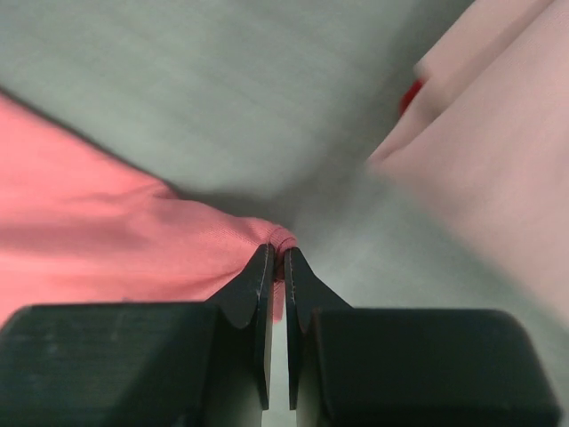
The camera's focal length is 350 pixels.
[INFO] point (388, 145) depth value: 0.15 meters
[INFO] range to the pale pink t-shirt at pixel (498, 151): 0.12 meters
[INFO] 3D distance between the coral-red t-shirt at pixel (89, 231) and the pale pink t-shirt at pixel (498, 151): 0.18 meters
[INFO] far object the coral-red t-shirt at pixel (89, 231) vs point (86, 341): The coral-red t-shirt at pixel (89, 231)
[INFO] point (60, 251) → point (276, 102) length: 0.13 meters
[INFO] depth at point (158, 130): 0.19 meters
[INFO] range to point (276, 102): 0.19 meters
